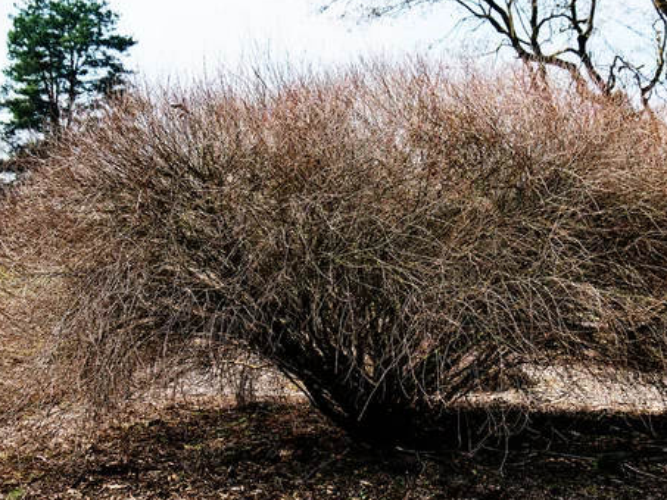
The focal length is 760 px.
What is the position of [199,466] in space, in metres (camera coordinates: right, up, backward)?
(-0.83, -1.35, -4.72)

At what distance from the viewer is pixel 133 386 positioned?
442 centimetres

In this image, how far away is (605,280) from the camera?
4328 millimetres

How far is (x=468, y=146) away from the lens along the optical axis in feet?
14.8

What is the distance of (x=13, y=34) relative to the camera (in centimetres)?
2598

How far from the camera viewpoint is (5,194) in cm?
620

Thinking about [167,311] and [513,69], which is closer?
[167,311]

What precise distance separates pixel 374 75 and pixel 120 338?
2.45 m

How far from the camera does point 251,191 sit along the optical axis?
4205 mm

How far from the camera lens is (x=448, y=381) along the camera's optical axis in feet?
14.9

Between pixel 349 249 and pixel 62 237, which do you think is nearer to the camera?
pixel 349 249

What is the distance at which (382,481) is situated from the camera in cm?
439

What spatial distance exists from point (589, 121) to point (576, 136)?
33 cm

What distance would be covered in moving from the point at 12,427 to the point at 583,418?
14.1 ft

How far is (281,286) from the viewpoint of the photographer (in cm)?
396

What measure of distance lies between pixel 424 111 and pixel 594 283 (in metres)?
1.45

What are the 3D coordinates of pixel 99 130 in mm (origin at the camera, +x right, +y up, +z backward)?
(-1464, 751, -4829)

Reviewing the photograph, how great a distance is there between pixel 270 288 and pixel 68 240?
148 centimetres

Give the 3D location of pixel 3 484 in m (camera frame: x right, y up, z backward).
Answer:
(-1.95, -1.39, -4.54)

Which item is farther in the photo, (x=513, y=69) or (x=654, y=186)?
(x=513, y=69)

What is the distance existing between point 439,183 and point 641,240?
1.25 meters
